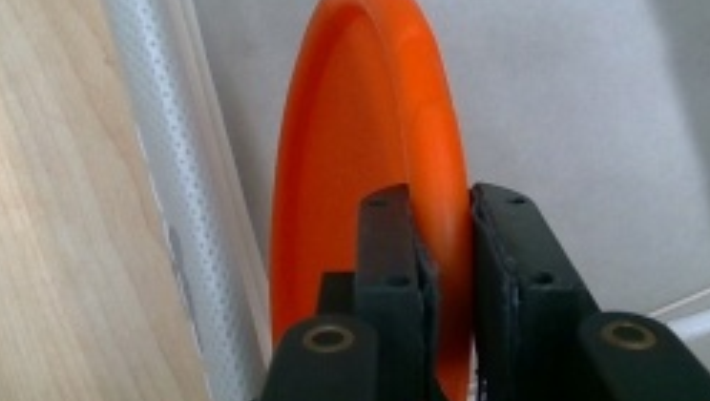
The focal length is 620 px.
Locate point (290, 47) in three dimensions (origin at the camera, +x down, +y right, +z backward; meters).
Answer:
(-0.066, -0.027, -0.271)

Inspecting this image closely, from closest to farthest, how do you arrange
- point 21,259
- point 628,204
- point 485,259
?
point 485,259 < point 21,259 < point 628,204

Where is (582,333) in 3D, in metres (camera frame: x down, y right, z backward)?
(0.015, 0.026, -0.069)

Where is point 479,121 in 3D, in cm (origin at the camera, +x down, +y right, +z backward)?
(-3.6, 5.7, -28.1)

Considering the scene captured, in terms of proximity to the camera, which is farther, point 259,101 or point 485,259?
point 259,101

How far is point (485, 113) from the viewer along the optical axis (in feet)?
0.923

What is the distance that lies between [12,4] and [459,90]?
189mm

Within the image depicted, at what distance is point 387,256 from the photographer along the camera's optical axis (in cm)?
8.5

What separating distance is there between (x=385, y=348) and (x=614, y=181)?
0.804ft

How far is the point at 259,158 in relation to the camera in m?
0.271

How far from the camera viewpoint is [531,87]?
0.283 metres

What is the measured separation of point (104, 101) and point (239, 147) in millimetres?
57

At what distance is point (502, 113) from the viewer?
0.282 meters

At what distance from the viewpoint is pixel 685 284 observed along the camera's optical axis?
0.294 m

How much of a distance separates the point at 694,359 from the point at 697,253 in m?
0.266

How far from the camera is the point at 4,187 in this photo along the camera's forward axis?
10.23 inches

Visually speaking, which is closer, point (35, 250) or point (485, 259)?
point (485, 259)

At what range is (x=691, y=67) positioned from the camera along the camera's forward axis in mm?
291

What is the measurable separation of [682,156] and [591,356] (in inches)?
10.48

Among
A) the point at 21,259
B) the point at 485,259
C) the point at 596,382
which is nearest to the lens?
the point at 596,382

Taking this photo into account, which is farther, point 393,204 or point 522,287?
point 393,204

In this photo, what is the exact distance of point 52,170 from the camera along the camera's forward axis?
26.2cm

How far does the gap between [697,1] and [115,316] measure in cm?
30.4
